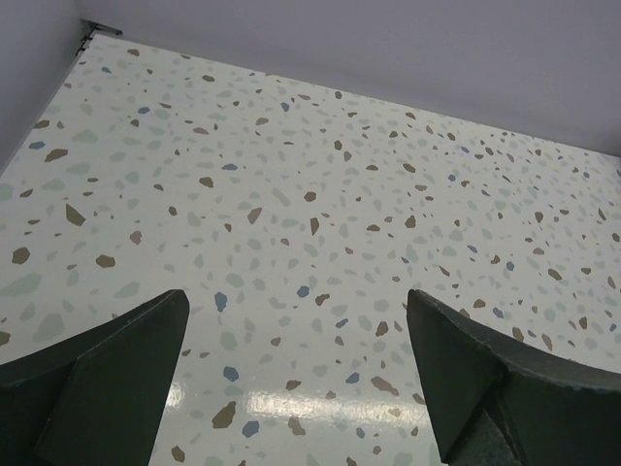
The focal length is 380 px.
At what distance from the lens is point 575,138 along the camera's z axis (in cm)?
73.1

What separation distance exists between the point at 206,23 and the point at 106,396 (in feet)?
2.048

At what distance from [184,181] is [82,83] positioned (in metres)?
0.212

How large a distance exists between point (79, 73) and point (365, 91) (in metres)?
0.436

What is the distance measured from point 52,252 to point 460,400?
0.410 m

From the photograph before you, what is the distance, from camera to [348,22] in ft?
1.879

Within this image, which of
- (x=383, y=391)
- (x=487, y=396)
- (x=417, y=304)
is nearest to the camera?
(x=487, y=396)

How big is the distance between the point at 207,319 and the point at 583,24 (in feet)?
2.224

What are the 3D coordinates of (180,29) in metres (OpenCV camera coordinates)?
(-0.213, -0.324, 0.588)

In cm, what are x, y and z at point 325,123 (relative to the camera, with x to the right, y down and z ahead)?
(1.3, -17.2, 57.8)

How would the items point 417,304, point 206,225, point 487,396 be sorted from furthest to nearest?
point 206,225
point 417,304
point 487,396

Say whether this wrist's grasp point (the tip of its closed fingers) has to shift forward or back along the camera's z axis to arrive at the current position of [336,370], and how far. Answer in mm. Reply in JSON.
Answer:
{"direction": "forward", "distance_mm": 231}

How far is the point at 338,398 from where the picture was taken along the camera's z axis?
0.365 metres

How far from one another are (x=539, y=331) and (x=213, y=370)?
389 millimetres

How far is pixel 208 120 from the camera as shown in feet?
1.714

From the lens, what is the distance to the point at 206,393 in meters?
0.339

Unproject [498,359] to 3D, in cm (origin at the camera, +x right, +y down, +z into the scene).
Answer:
(3.9, 2.6, 8.0)

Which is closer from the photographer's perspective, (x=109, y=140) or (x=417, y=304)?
(x=417, y=304)

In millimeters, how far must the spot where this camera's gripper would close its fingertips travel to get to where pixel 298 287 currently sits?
272

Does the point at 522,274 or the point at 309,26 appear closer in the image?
the point at 522,274

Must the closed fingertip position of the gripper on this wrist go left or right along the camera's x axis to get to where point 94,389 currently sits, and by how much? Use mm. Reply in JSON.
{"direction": "left", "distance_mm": 42}

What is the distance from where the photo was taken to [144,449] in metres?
0.110

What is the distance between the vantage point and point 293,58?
0.623 meters

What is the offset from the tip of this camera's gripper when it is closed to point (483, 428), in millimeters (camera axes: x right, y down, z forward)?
(45, 18, -65)

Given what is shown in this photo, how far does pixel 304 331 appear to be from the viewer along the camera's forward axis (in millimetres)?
393

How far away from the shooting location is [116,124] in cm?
48.0

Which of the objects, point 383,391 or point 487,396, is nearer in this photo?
point 487,396
